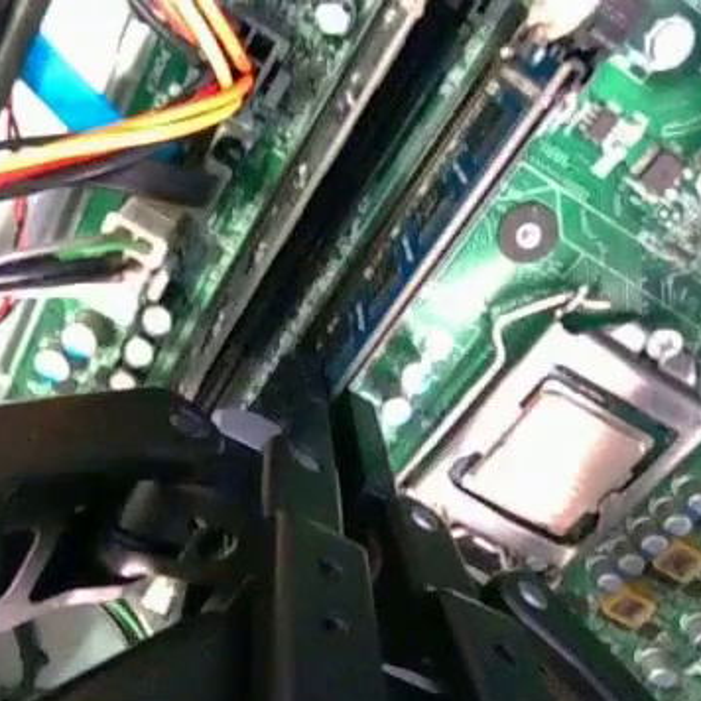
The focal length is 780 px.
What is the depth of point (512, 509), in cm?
18.7
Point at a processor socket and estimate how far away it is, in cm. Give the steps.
Pixel: (542, 463)
Endpoints: (473, 531), (643, 361)
Apparent span = √((643 - 473)² + (531 - 361)²) = 240 px
Actual span ≈ 5.5 cm
Distance = focal length · actual span / apparent span = 780 · 5.5 / 240 = 17.9 cm
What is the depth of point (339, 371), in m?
0.165
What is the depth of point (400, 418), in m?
0.181
